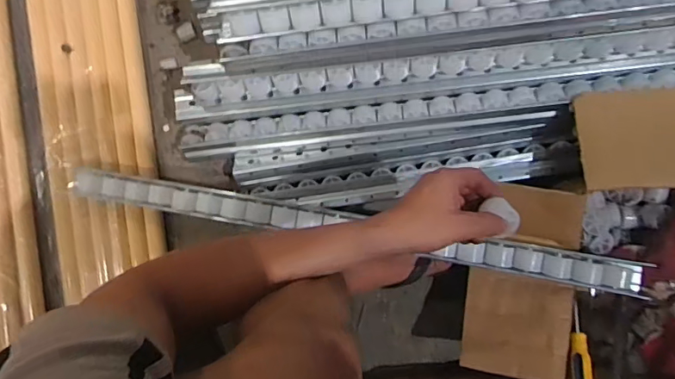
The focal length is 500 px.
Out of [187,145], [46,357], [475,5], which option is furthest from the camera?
[187,145]

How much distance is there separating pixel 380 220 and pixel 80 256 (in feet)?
1.766

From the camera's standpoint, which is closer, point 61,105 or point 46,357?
point 46,357

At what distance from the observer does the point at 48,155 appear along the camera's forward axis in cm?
75.7

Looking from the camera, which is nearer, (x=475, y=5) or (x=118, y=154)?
(x=475, y=5)

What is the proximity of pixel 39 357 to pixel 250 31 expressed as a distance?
17.16 inches

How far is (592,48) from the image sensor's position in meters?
0.619

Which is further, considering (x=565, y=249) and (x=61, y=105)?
(x=61, y=105)

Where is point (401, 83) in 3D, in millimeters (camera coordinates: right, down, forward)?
(85, -141, 657)

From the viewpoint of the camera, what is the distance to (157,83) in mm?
761

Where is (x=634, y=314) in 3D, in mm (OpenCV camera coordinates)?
(442, 187, 740)

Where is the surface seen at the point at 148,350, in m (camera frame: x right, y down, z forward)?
(-0.112, 0.095, 0.294)

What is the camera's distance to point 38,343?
256mm

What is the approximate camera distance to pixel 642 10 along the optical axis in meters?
0.572

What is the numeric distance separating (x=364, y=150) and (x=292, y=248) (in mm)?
302

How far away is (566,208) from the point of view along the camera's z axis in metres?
0.636

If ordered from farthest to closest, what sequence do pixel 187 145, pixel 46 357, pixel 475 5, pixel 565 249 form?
pixel 187 145
pixel 565 249
pixel 475 5
pixel 46 357

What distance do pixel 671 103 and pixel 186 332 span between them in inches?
25.87

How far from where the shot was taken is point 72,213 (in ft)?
2.505

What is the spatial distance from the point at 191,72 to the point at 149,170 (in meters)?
0.195

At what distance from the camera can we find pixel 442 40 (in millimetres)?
602

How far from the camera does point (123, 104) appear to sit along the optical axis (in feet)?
2.458

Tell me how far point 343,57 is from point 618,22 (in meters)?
0.324
